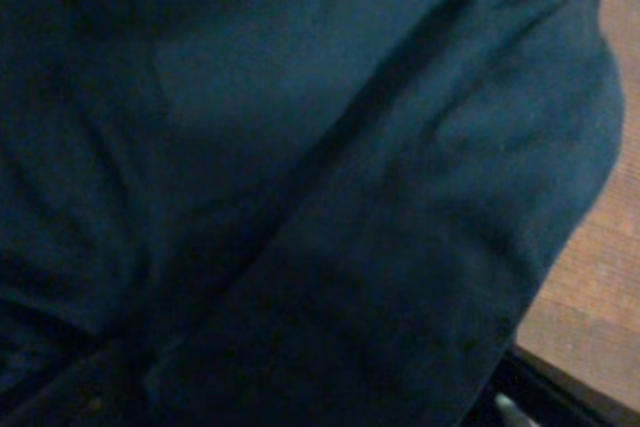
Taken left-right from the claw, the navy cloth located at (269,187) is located 0.3 in to the left.
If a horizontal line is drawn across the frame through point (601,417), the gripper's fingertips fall above it.
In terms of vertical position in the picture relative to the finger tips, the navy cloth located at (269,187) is further up.
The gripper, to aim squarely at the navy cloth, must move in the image up.
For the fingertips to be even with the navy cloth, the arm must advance 1.3 in.
